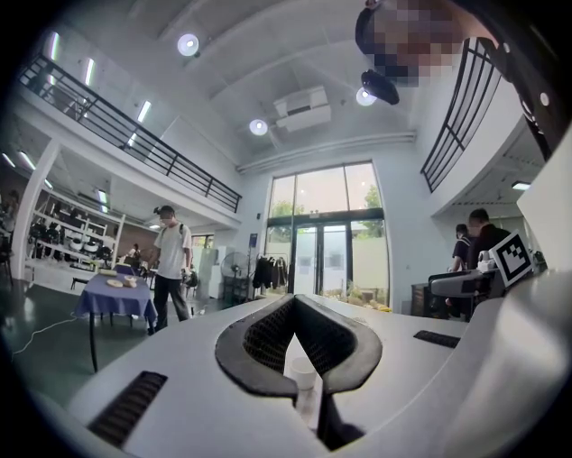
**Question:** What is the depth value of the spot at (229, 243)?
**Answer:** The camera is 4.43 m from the spot at (229, 243).

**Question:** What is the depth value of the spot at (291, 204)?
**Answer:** The camera is 4.24 m from the spot at (291, 204).

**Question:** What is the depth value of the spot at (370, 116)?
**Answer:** The camera is 3.06 m from the spot at (370, 116).

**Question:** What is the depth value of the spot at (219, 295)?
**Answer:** The camera is 3.53 m from the spot at (219, 295).

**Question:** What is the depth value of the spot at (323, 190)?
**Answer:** The camera is 3.97 m from the spot at (323, 190).

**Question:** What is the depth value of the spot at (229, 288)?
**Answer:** The camera is 3.54 m from the spot at (229, 288).

